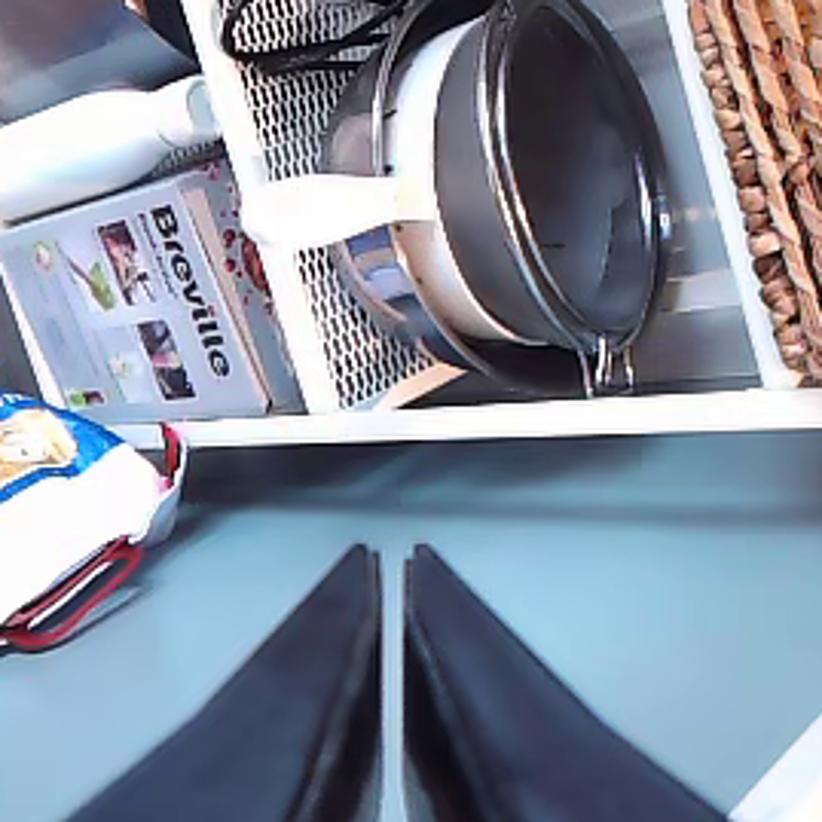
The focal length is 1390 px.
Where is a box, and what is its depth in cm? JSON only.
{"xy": [142, 288], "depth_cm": 100.1}
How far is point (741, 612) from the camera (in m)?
0.59
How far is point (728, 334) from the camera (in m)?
0.94
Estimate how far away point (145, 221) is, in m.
0.97
